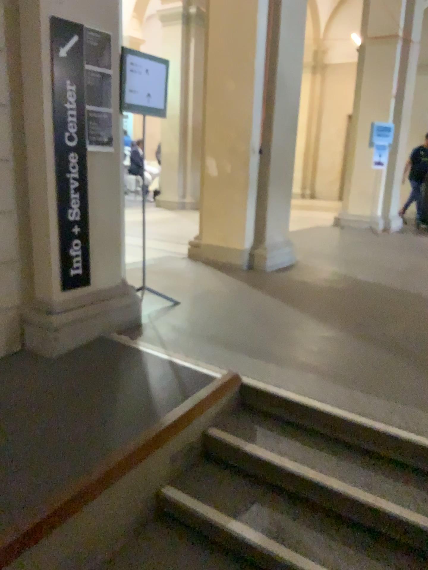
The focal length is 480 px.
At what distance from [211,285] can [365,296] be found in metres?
1.38

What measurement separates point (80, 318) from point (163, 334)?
1.78 ft

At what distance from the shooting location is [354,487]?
76.9 inches

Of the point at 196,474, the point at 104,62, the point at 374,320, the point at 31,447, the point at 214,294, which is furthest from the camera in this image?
the point at 214,294

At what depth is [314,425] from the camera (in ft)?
7.63

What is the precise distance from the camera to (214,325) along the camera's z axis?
337cm

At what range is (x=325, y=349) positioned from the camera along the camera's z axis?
3047mm

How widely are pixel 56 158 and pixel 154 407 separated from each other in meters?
1.47

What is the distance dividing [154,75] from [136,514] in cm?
278

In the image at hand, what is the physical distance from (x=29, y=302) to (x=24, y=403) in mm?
720

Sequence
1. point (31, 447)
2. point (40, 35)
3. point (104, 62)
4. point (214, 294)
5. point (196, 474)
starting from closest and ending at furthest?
1. point (31, 447)
2. point (196, 474)
3. point (40, 35)
4. point (104, 62)
5. point (214, 294)

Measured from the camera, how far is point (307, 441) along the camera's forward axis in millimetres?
2307

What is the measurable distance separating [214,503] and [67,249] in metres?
1.68

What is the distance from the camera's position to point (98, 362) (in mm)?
2752

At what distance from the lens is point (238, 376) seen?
2.57 m

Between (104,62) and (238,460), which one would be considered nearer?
(238,460)

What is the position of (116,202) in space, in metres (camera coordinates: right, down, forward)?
(-0.64, -0.52, 3.12)

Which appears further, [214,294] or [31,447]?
[214,294]

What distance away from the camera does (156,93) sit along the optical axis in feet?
11.2

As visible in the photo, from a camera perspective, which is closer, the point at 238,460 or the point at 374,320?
the point at 238,460

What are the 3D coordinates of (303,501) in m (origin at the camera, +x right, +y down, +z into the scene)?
(0.38, 0.93, 2.06)

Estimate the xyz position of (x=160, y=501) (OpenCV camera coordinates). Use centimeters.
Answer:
(-24, 95, 209)

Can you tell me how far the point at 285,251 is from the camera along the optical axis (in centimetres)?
489
